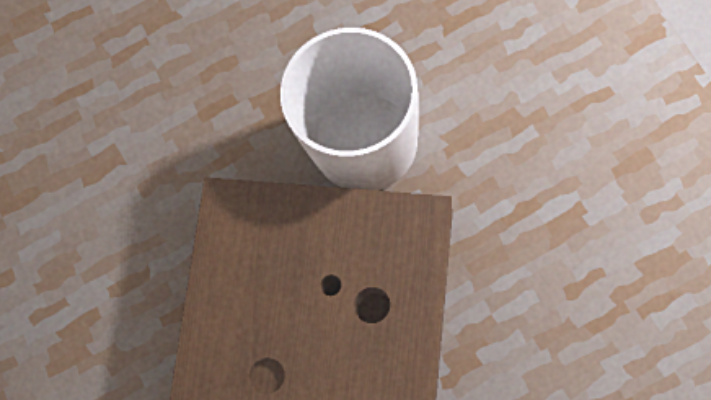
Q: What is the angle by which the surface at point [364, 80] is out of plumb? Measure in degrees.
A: 4
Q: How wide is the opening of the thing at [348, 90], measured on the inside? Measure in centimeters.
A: 8
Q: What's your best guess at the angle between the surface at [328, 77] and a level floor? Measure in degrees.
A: 87
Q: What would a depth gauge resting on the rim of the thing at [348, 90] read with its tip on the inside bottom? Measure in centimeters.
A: 10
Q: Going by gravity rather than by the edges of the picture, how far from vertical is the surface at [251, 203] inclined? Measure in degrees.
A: 90
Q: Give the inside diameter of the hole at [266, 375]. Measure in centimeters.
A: 2
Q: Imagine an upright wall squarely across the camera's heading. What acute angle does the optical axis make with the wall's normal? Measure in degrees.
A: 73
